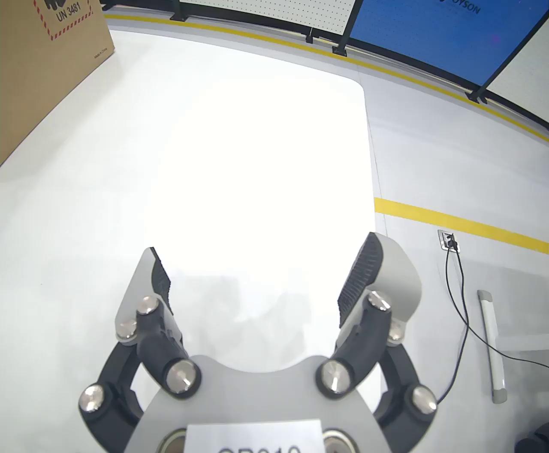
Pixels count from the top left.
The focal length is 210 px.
1. The spot at x=453, y=101 is it farther from camera than the spot at x=370, y=7?
yep
2. Please compute the straight-line distance between the spot at x=286, y=27 and the spot at x=370, y=7.
approx. 0.72 m
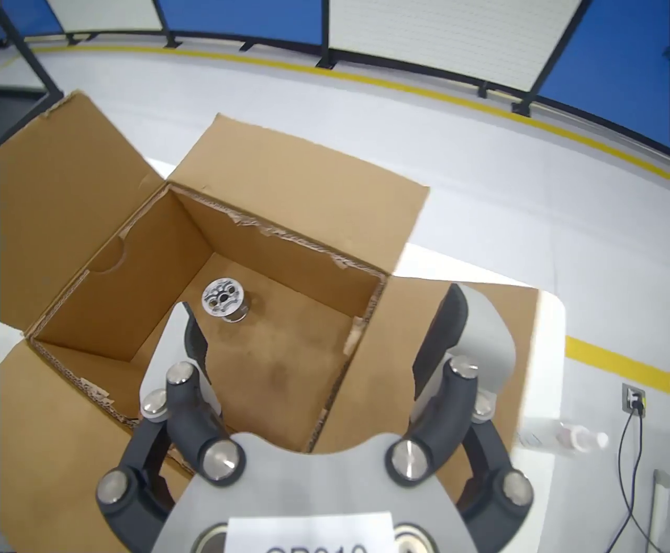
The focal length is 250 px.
3. The box at pixel x=277, y=246 is it farther from camera than the spot at x=568, y=505?
nope
4. Please compute the straight-line distance between the box at pixel x=277, y=246 and the spot at x=568, y=505.
approx. 1.24 m
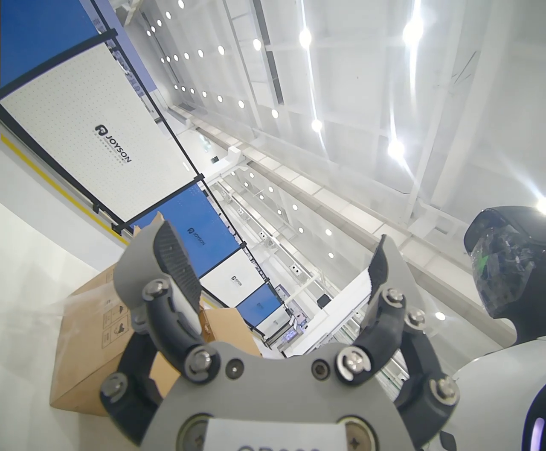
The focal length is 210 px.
5. The spot at x=466, y=388 is it farther from camera than the spot at x=331, y=147?
nope
6. Please compute the straight-line distance between the spot at x=331, y=147 and the spot at x=466, y=388.
approx. 7.75 m
